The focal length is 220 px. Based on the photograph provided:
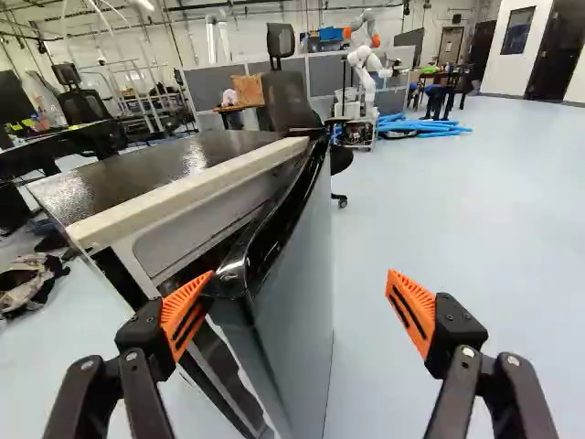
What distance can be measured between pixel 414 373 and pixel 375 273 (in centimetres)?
48.6

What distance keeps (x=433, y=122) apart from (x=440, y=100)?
0.560m

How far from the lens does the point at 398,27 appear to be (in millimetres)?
6705

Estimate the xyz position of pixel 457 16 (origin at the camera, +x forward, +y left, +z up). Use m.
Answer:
(6.447, -4.828, 6.565)

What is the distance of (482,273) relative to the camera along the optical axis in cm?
111.3

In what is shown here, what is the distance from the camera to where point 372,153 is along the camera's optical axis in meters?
2.931

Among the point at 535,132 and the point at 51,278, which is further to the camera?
the point at 535,132

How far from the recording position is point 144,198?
27.0 centimetres

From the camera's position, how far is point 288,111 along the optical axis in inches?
61.85

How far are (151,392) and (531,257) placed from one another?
5.641ft

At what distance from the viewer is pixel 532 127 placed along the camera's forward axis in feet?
10.686

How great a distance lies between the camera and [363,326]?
3.051 ft

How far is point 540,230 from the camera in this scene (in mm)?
1344

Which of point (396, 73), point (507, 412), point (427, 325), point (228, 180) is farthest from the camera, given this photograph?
point (396, 73)

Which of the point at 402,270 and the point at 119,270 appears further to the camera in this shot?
the point at 402,270

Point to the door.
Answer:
[297, 320]

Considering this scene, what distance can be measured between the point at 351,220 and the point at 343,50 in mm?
3059

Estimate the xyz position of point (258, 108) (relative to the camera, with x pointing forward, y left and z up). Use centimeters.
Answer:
(320.4, 63.5, 177.1)
